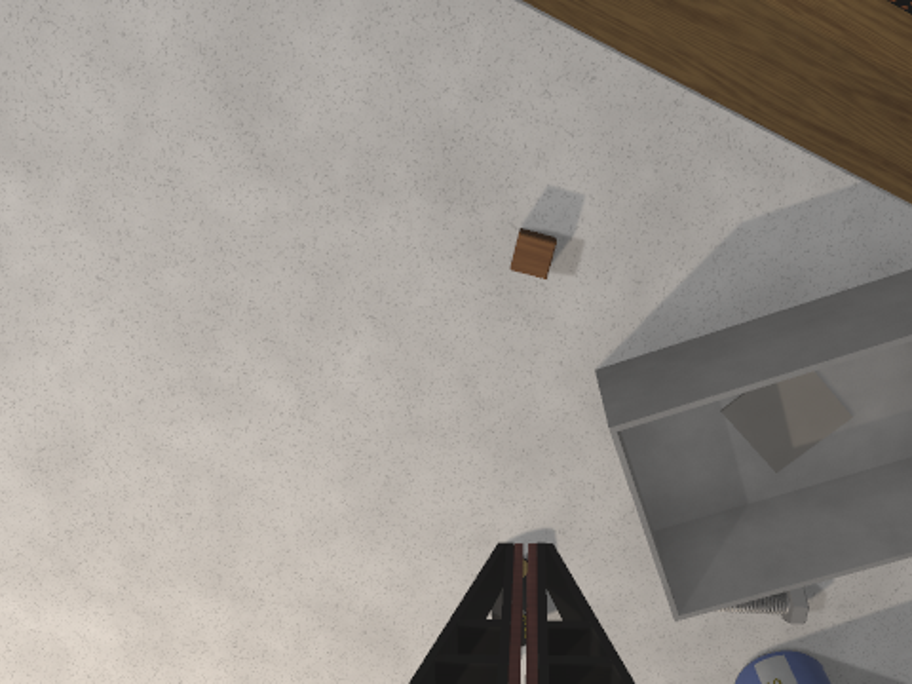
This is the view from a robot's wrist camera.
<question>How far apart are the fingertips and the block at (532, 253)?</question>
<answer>266 millimetres</answer>
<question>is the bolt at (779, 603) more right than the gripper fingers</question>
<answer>Yes</answer>
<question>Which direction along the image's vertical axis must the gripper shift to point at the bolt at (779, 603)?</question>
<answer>Down</answer>
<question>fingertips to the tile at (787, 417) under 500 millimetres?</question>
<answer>Yes</answer>
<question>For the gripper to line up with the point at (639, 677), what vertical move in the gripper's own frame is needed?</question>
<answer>Down: 330 millimetres</answer>
